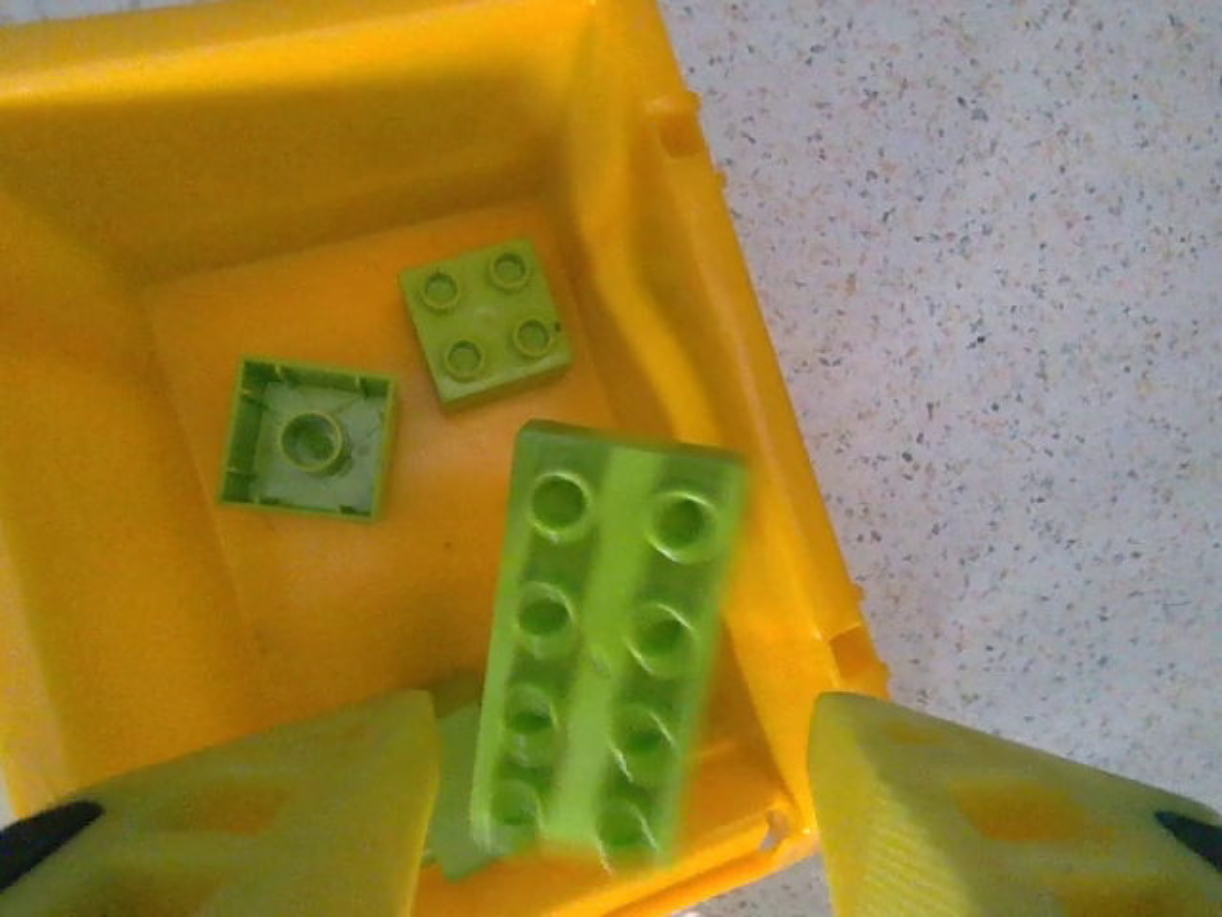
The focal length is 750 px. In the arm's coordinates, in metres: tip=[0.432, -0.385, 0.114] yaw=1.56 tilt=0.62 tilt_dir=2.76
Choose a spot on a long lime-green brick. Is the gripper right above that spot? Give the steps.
Long lime-green brick: pixel (604, 658)
Where the gripper would land: (614, 724)
Error right in the image ≈ -0.001 m
Error up in the image ≈ 0.008 m
Image right, in the arm's axes = (cos(yaw), sin(yaw)) = (cos(1.56), sin(1.56)) = (0.011, 1.000)
Image up, in the arm's axes = (-sin(yaw), cos(yaw)) = (-1.000, 0.011)
Move = error right × image right + error up × image up = -0.001 × (0.011, 1.000) + 0.008 × (-1.000, 0.011) = (-0.008, -0.001) m
Goal = tip + move = (0.432, -0.385) + (-0.008, -0.001) = (0.424, -0.386) m
Distance to move = √((-0.008)² + (-0.001)²) = 0.008 m
Lined up (within 0.02 m)? 0.008 < 0.02, so yes
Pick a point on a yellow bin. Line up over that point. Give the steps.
Yellow bin: pixel (96, 535)
Where the gripper would land: (614, 724)
Error right in the image ≈ -0.077 m
Error up in the image ≈ 0.024 m
Image right, in the arm's axes = (cos(yaw), sin(yaw)) = (cos(1.56), sin(1.56)) = (0.011, 1.000)
Image up, in the arm's axes = (-sin(yaw), cos(yaw)) = (-1.000, 0.011)
Move = error right × image right + error up × image up = -0.077 × (0.011, 1.000) + 0.024 × (-1.000, 0.011) = (-0.025, -0.077) m
Goal = tip + move = (0.432, -0.385) + (-0.025, -0.077) = (0.407, -0.462) m
Distance to move = √((-0.025)² + (-0.077)²) = 0.081 m
Lined up before the move (within 0.02 m)? 0.081 ≥ 0.02, so no
